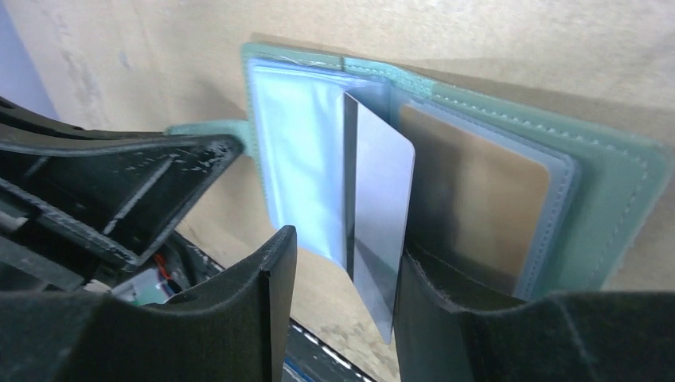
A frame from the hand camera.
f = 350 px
Find the distance between the tan card located at (479, 183) and the camera. Tell me briefly.
=> Roughly 11.6 cm from the viewpoint.
If I wanted my jaws lined up with the tan card located at (479, 183), how far would I slide sideways? Tell me briefly.
=> 4.7 cm right or so.
